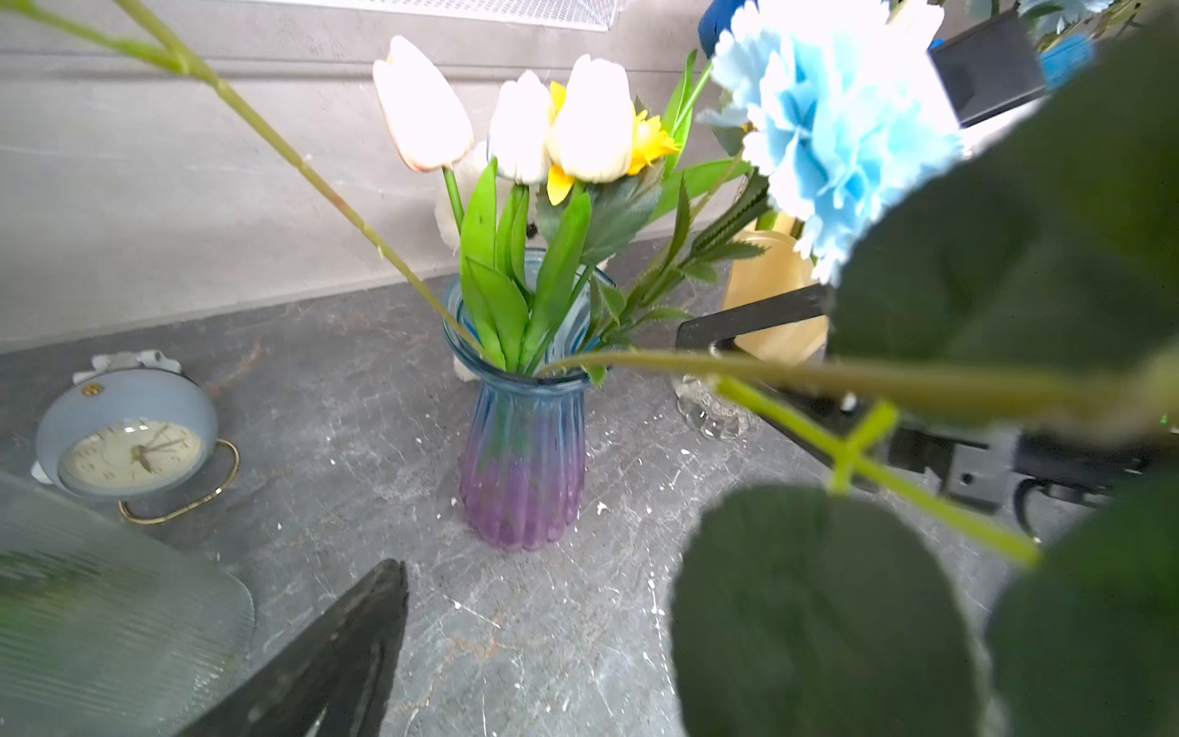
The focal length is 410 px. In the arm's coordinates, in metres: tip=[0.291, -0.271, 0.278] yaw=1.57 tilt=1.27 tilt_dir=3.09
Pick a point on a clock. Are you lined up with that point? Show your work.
Clock: at (128, 440)
Where the gripper would land, going straight down: (527, 729)
Error right in the picture ≈ -0.295 m
Error up in the picture ≈ 0.134 m
Picture right, in the arm's axes = (cos(yaw), sin(yaw)) = (cos(1.57), sin(1.57)) = (0.001, 1.000)
Picture up, in the arm's axes = (-sin(yaw), cos(yaw)) = (-1.000, 0.001)
Move = error right × picture right + error up × picture up = -0.295 × (0.001, 1.000) + 0.134 × (-1.000, 0.001) = (-0.134, -0.295) m
Target = tip + move = (0.291, -0.271) + (-0.134, -0.295) = (0.157, -0.566) m
Length of the move = √((-0.134)² + (-0.295)²) = 0.324 m
Lined up (within 0.02 m)? 0.324 ≥ 0.02, so no
